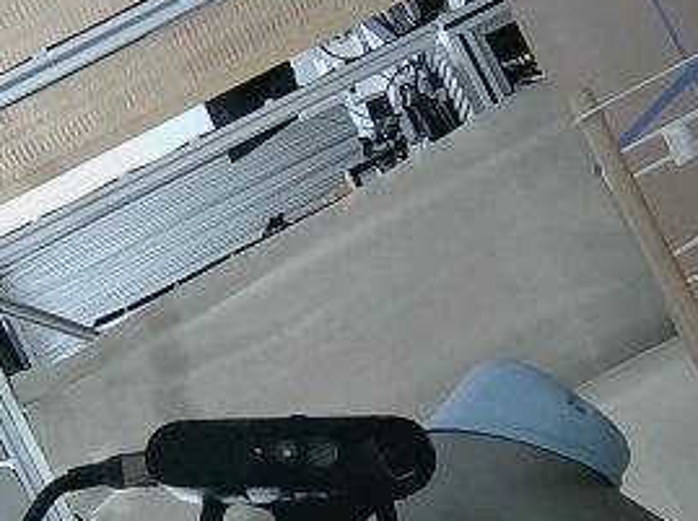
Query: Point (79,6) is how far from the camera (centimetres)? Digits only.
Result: 182.6
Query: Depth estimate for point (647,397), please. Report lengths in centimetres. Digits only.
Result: 186.6
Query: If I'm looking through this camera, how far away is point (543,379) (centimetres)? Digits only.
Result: 51.9
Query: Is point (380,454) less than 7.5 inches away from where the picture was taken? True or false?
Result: false
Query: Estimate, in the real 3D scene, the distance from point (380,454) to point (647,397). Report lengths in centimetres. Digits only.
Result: 158.1
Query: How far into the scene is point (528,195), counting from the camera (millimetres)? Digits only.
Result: 1927
